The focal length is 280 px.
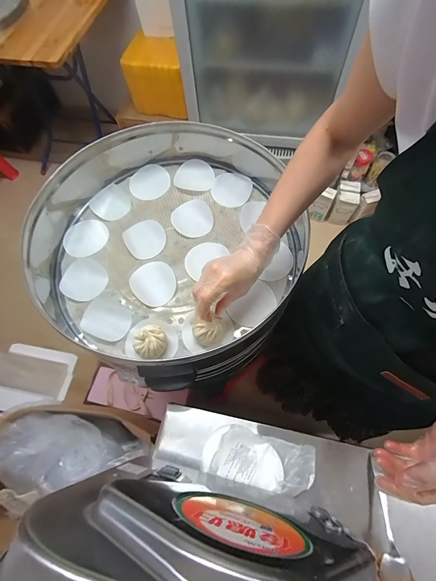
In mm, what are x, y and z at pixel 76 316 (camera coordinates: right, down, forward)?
(-274, 50, 550)

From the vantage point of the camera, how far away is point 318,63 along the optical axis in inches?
41.62

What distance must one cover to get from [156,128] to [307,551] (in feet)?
2.267

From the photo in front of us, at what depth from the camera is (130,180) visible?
0.675m

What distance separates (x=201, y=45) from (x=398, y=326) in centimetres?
123.9

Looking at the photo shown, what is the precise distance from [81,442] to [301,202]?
28.57 inches

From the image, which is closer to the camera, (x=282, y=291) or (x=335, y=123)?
(x=335, y=123)

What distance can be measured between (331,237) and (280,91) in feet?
2.324

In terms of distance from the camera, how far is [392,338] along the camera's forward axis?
0.375 m

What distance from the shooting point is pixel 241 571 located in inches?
5.91

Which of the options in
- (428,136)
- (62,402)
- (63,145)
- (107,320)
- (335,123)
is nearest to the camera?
(428,136)

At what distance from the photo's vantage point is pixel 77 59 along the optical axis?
1343 mm

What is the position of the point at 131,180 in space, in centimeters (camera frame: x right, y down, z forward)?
(-20.5, -26.1, 67.3)

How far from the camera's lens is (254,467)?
0.443m

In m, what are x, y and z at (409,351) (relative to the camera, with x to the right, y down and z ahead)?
(0.244, 0.077, 0.361)

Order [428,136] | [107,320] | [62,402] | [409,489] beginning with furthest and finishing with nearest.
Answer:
[62,402]
[107,320]
[409,489]
[428,136]

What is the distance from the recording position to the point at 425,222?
237 millimetres

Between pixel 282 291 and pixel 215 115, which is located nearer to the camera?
pixel 282 291

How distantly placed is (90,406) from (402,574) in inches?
37.05

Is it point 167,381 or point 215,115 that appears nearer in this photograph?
point 167,381

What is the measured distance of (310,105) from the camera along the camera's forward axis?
3.957ft

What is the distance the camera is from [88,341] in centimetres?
53.4

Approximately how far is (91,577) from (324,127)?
0.489 meters
